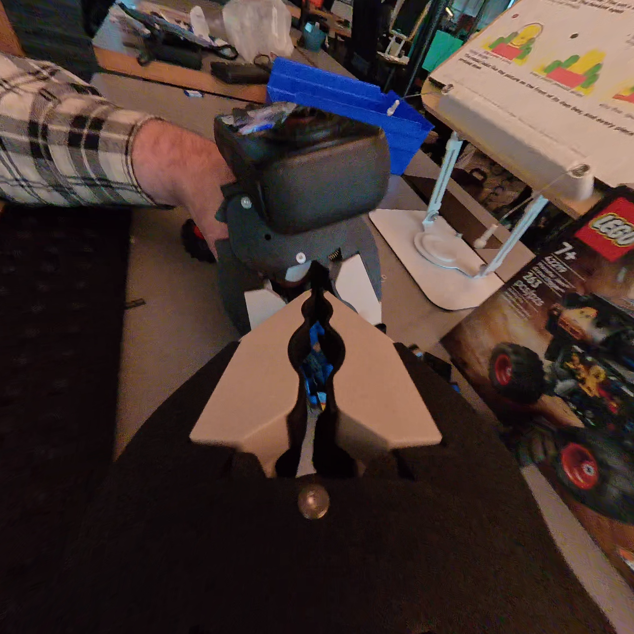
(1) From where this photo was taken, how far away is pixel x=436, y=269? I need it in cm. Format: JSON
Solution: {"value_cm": 39.7}
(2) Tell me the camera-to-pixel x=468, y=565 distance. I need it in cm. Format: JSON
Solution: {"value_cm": 4.2}
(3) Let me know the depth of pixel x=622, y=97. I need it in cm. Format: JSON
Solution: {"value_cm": 24.0}
